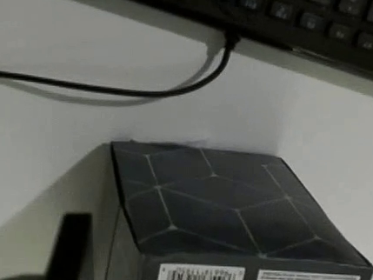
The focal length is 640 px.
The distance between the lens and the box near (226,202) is 33.5 centimetres.
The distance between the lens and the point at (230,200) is 33.9 centimetres.
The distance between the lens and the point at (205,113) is 40.3 centimetres.
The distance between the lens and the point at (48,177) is 39.6 centimetres.
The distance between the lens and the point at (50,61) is 37.3 centimetres.
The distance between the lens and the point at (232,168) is 38.2 centimetres.
